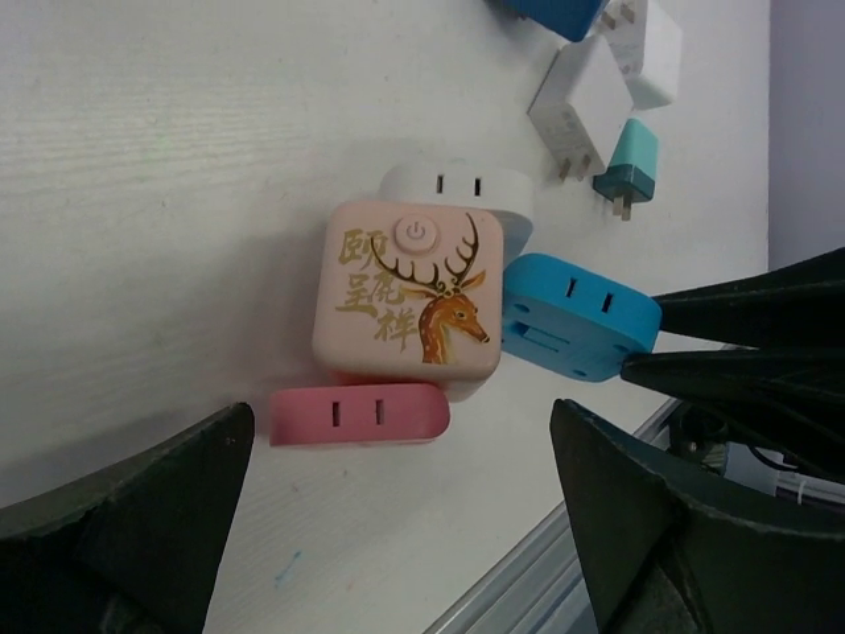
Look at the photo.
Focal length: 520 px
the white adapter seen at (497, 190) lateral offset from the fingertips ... right by 3.1 cm
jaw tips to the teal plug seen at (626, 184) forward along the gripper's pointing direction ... 20.3 cm
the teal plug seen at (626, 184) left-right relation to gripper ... right
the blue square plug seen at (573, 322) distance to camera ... 16.6 cm
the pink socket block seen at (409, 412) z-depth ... 15.1 cm
